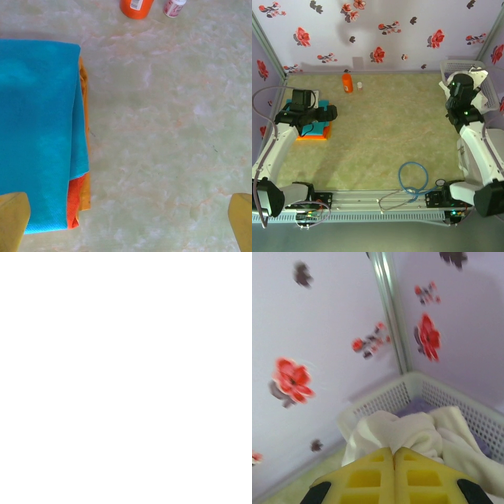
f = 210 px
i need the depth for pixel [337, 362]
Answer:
Approximately 50.1cm
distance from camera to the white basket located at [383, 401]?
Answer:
Approximately 55.3cm
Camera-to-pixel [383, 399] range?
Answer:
Approximately 55.1cm
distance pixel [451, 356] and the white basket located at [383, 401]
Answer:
Approximately 21.8cm
